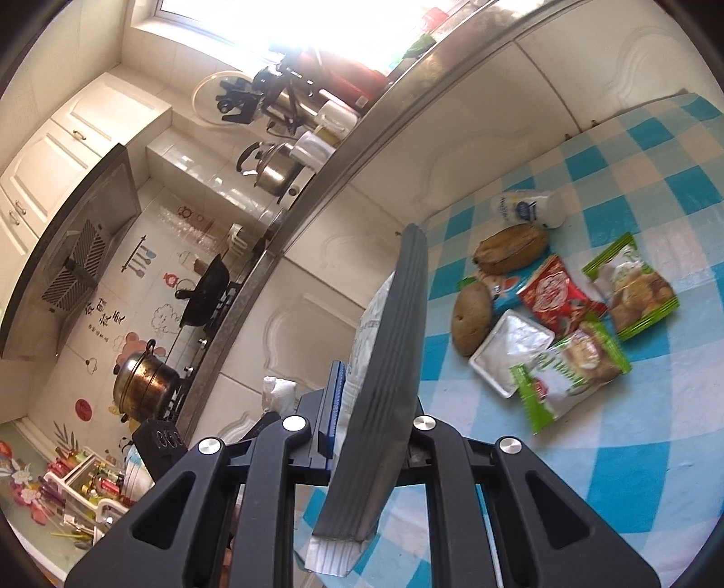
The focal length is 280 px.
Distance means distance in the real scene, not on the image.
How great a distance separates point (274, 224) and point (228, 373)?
685 mm

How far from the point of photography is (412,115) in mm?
346

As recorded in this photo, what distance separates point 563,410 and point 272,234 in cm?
117.6

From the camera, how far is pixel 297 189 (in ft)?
2.820

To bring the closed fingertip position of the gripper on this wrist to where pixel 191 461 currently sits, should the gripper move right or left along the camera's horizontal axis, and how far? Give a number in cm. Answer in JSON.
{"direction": "left", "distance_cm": 4.7}

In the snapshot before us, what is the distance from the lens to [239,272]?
1.167m

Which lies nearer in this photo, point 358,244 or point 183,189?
point 358,244

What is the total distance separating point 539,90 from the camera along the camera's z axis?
23.4 cm

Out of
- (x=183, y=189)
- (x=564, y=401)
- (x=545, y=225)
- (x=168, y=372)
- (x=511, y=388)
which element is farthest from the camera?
(x=183, y=189)

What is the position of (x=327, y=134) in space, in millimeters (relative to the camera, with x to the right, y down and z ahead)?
(-96, -433, 636)

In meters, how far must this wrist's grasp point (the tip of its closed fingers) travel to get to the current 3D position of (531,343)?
0.147

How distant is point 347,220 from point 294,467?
0.600 meters

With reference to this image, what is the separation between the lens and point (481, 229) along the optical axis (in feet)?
1.156

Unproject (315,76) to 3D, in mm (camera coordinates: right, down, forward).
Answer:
(-144, -657, 618)

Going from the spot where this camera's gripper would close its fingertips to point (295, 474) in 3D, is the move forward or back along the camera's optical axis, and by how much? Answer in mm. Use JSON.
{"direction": "back", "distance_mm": 65}

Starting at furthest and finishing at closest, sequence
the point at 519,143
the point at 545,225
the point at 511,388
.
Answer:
the point at 519,143
the point at 545,225
the point at 511,388

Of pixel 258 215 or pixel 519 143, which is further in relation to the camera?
pixel 258 215

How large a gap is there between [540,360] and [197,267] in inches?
54.38

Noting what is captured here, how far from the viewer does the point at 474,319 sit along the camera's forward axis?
24.5 centimetres

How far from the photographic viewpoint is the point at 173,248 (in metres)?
1.112

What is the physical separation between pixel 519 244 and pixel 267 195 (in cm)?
116.8

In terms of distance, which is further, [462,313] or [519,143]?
[519,143]

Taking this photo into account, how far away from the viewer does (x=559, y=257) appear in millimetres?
200

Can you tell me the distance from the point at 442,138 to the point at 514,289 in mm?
275

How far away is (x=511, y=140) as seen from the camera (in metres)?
0.322

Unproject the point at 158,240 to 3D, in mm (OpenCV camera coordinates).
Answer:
(-1003, -287, 1070)

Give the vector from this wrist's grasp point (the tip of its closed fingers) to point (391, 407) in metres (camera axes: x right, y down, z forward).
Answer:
(0.005, -0.011, -0.067)
